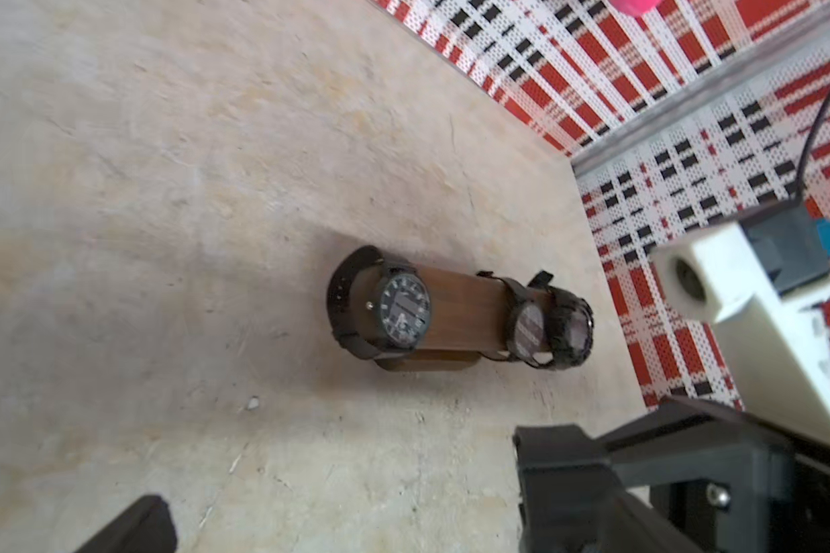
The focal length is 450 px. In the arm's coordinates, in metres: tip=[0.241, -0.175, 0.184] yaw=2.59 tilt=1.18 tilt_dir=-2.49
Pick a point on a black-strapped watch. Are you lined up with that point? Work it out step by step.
Black-strapped watch: at (378, 297)
Where the gripper would land, going straight down: (129, 547)
Offset right in the picture ≈ 0.070 m
Offset up in the picture ≈ 0.109 m
Picture right, in the arm's axes = (cos(yaw), sin(yaw)) = (cos(2.59), sin(2.59)) = (-0.852, 0.524)
Picture up, in the arm's axes = (-sin(yaw), cos(yaw)) = (-0.524, -0.852)
Move = offset right · picture right + offset up · picture up = 0.070 · (-0.852, 0.524) + 0.109 · (-0.524, -0.852) = (-0.117, -0.056) m
New position = tip + move = (0.241, -0.175) + (-0.117, -0.056) = (0.124, -0.231) m
Length of the move = √((-0.117)² + (-0.056)²) = 0.130 m
Lined up (within 0.02 m)? 0.130 ≥ 0.02, so no
